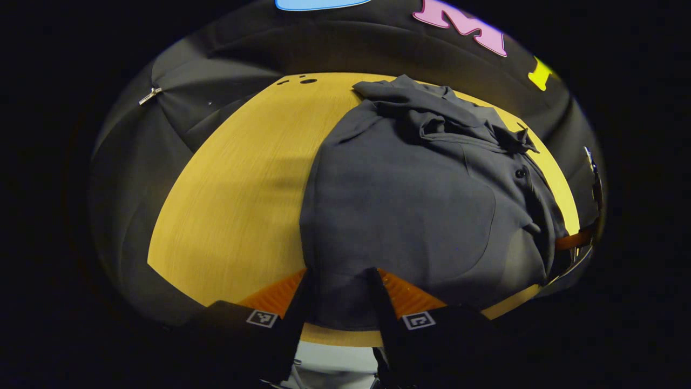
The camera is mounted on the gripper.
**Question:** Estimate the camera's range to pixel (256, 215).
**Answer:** 0.167 m.

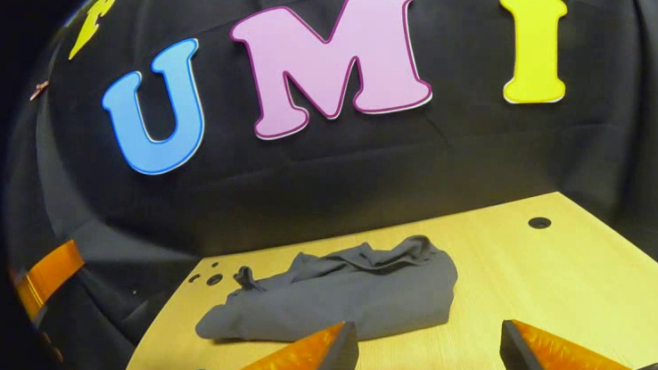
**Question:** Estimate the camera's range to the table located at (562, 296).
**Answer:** 0.296 m.

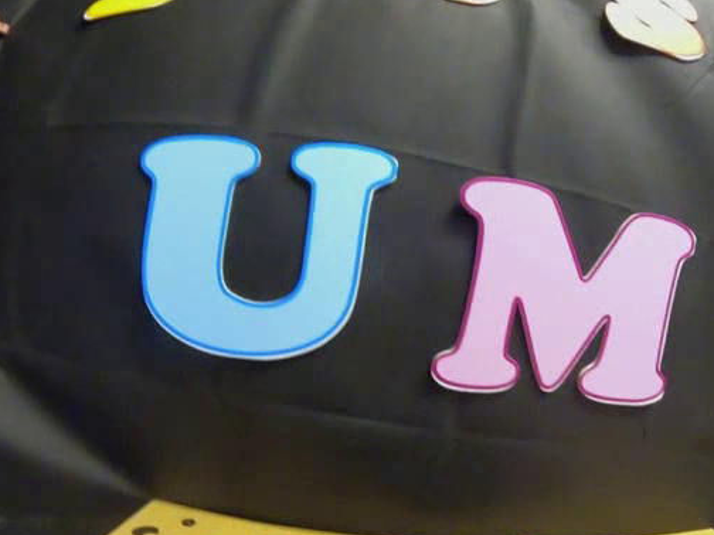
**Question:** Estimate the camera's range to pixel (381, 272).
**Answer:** 0.570 m.

